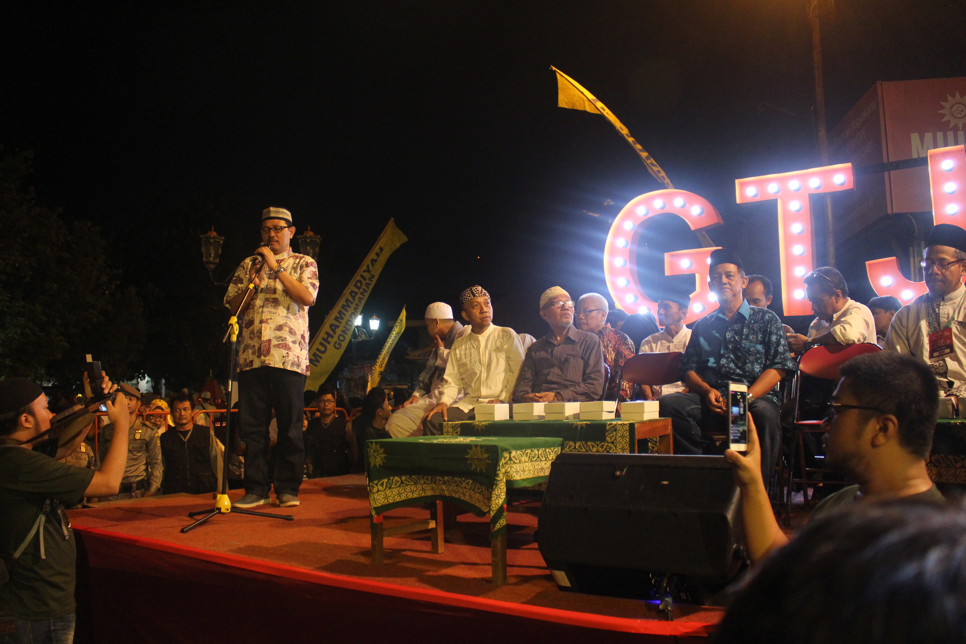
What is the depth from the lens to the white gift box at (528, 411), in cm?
409.4
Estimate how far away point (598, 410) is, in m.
3.79
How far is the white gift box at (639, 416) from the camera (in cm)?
371.3
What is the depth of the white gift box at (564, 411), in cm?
395.7
